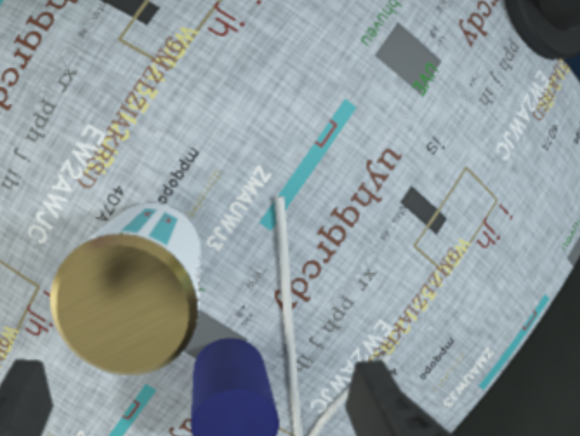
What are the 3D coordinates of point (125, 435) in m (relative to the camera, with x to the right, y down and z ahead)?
(-0.130, 0.177, 0.300)

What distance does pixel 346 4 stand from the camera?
0.935 feet

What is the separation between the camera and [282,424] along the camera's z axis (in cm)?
32.4

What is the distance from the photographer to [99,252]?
16.0 cm

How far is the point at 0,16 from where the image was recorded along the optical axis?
23.7cm

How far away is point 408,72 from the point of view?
0.300 m

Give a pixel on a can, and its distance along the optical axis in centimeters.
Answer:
(131, 290), 16.5 centimeters

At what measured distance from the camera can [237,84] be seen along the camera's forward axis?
0.279 m

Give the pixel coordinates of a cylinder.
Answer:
(231,402)

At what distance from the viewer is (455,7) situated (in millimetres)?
301

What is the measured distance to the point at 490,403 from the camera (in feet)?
1.792
